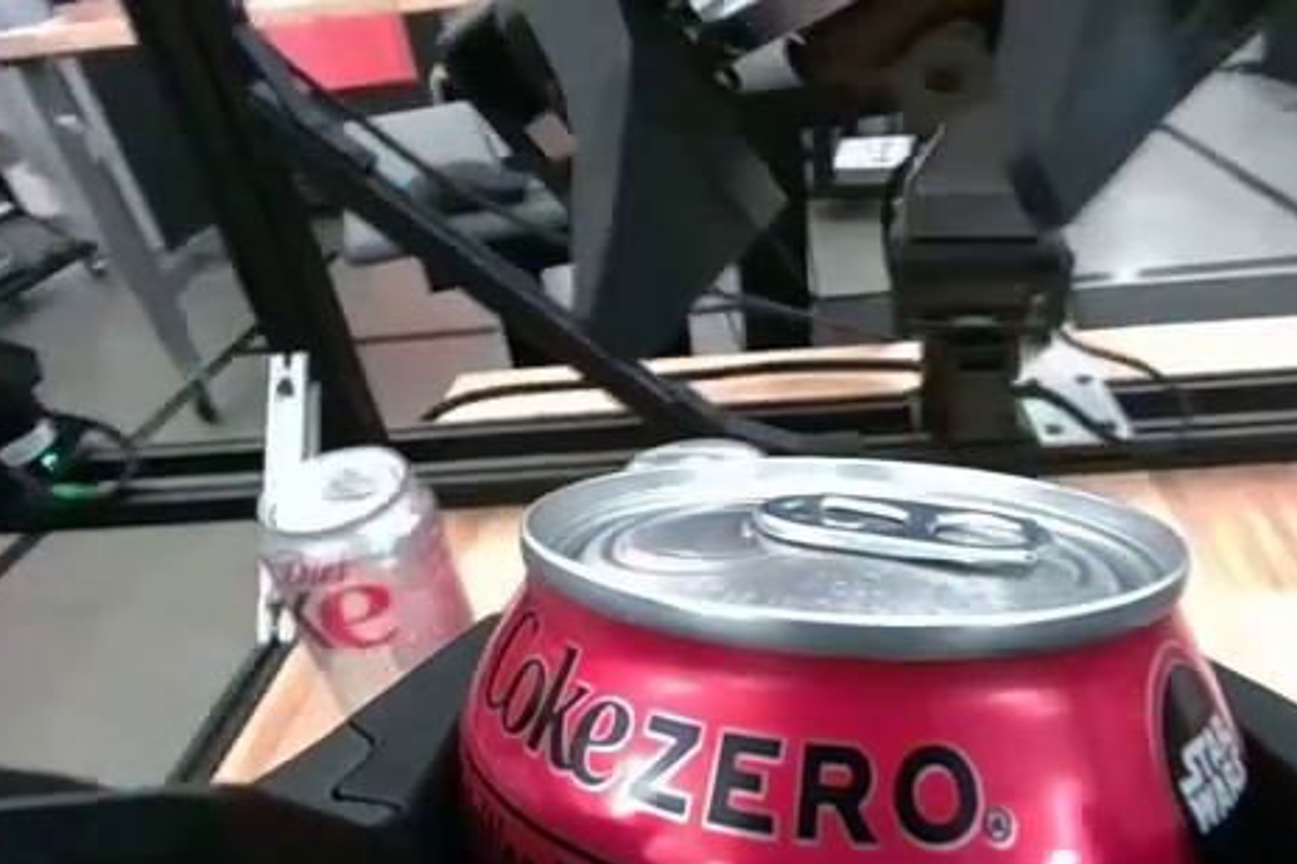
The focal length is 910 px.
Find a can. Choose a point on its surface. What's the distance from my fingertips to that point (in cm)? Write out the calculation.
Where the fingertips would meet: at (821, 660), depth ≈ 10.9 cm
Can: at (856, 767), depth ≈ 6.1 cm
Ahead = object depth - fingertip depth = 6.1 - 10.9 = -4.8 cm
Right of the fingertips ≈ -0.2 cm
Down from the fingertips ≈ -0.1 cm
Distance = √(ahead² + right² + down²) = √((-4.8)² + (-0.2)² + (-0.1)²) = 4.8 cm
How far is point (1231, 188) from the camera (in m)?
3.081
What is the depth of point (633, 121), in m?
0.161
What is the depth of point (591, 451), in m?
0.564
